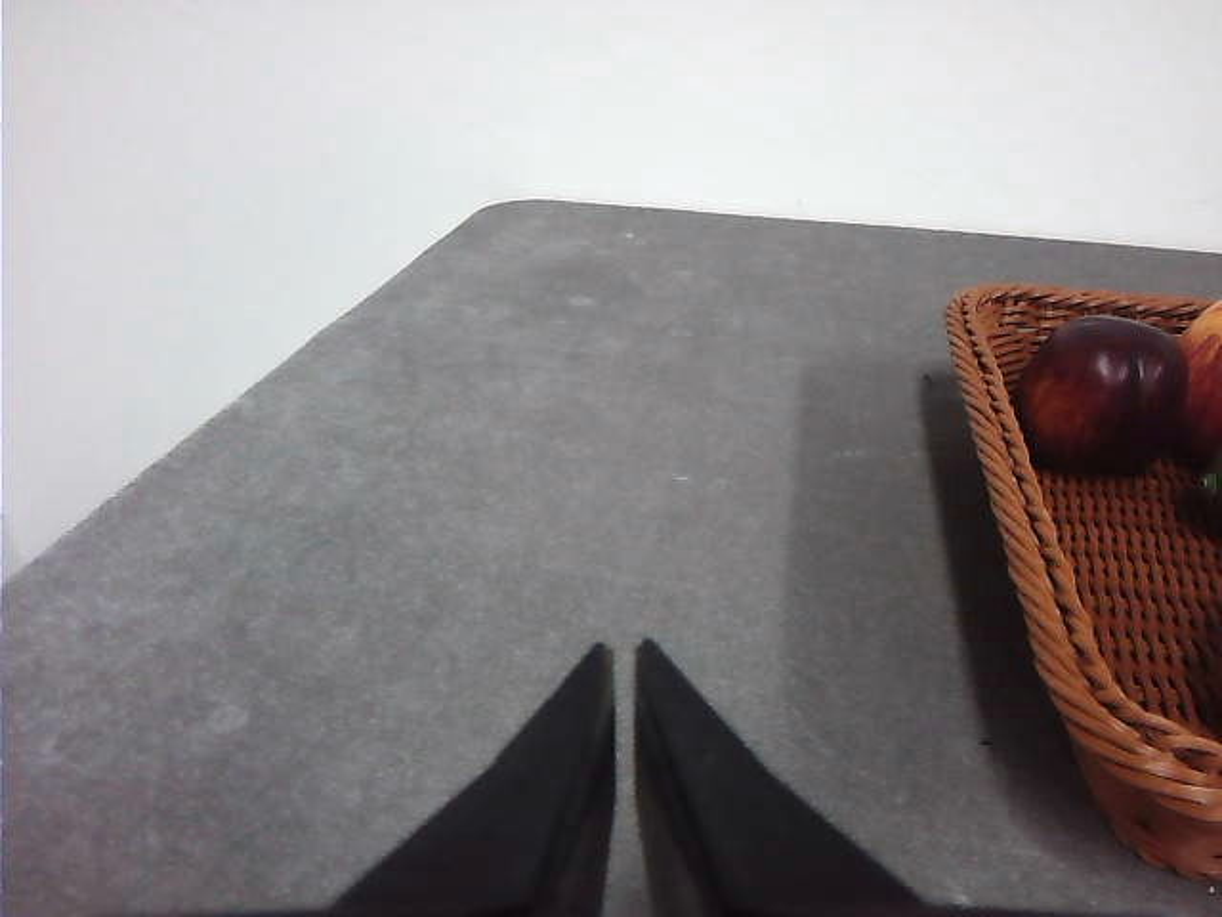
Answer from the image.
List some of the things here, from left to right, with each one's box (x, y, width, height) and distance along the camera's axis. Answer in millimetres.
- brown wicker basket: [947, 287, 275, 592]; 308 mm
- dark red apple: [1018, 315, 170, 159]; 337 mm

